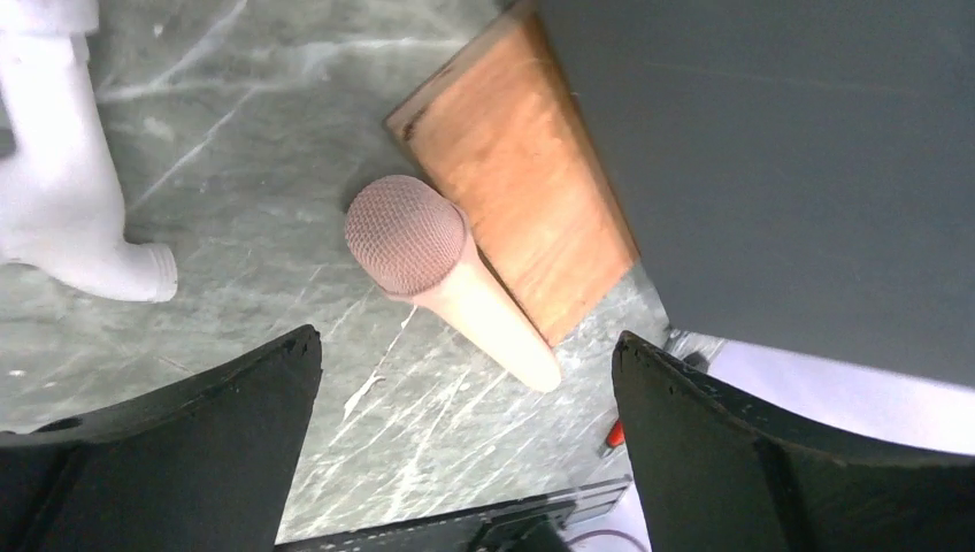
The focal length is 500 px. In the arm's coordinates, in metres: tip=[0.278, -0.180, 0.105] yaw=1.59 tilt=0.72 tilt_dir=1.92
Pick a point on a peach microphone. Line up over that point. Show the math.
Peach microphone: pixel (407, 229)
Where the gripper would land: (359, 240)
Offset right in the picture ≈ 0.015 m
Offset up in the picture ≈ 0.005 m
Picture right, in the arm's axes = (cos(yaw), sin(yaw)) = (cos(1.59), sin(1.59)) = (-0.019, 1.000)
Picture up, in the arm's axes = (-sin(yaw), cos(yaw)) = (-1.000, -0.019)
Move = offset right * picture right + offset up * picture up = 0.015 * (-0.019, 1.000) + 0.005 * (-1.000, -0.019) = (-0.005, 0.015) m
Goal = tip + move = (0.278, -0.180) + (-0.005, 0.015) = (0.273, -0.165) m
Length of the move = sqrt((-0.005)^2 + 0.015^2) = 0.016 m
Lined up before moving (within 0.02 m)? 0.016 < 0.02, so yes
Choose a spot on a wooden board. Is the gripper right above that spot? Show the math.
Wooden board: pixel (485, 125)
Where the gripper would land: (359, 240)
Offset right in the picture ≈ 0.073 m
Offset up in the picture ≈ 0.023 m
Picture right, in the arm's axes = (cos(yaw), sin(yaw)) = (cos(1.59), sin(1.59)) = (-0.019, 1.000)
Picture up, in the arm's axes = (-sin(yaw), cos(yaw)) = (-1.000, -0.019)
Move = offset right * picture right + offset up * picture up = 0.073 * (-0.019, 1.000) + 0.023 * (-1.000, -0.019) = (-0.024, 0.073) m
Goal = tip + move = (0.278, -0.180) + (-0.024, 0.073) = (0.254, -0.107) m
Length of the move = sqrt((-0.024)^2 + 0.073^2) = 0.077 m
Lined up (within 0.02 m)? 0.077 >= 0.02, so no
